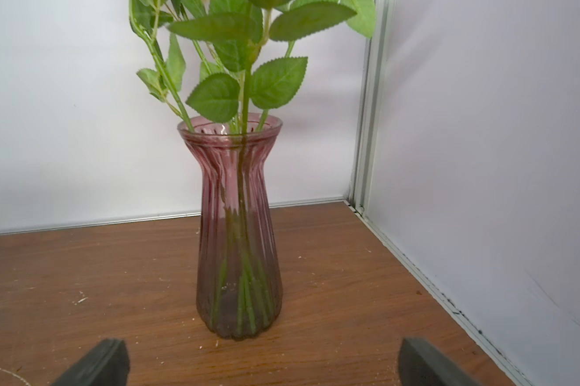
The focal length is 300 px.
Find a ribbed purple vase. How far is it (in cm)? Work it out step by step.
Pixel: (238, 286)
Edges: (230, 133), (242, 337)
Size in pixels = sqrt((242 - 230)**2 + (337 - 133)**2) = 204 px
True size ~ 20.7 cm
Depth = focal length * true size / size in pixels = 300 * 20.7 / 204 = 30.4 cm
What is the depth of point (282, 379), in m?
0.294
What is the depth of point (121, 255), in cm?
50.0
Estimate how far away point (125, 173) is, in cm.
56.5
